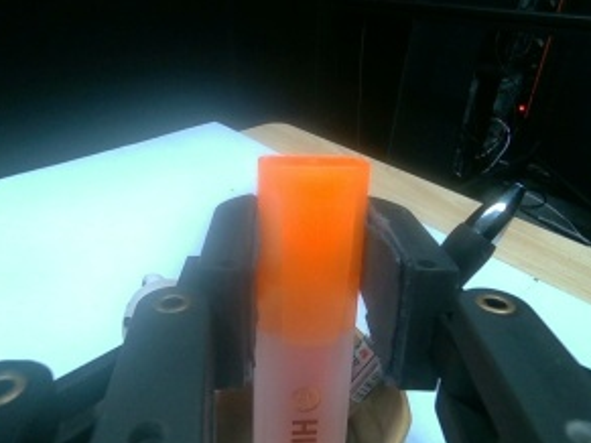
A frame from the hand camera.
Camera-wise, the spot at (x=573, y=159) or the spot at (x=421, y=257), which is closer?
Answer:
spot at (x=421, y=257)
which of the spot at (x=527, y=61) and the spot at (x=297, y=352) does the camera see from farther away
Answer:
spot at (x=527, y=61)
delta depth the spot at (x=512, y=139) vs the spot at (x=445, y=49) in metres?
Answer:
0.41
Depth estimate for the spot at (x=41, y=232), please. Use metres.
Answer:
0.33
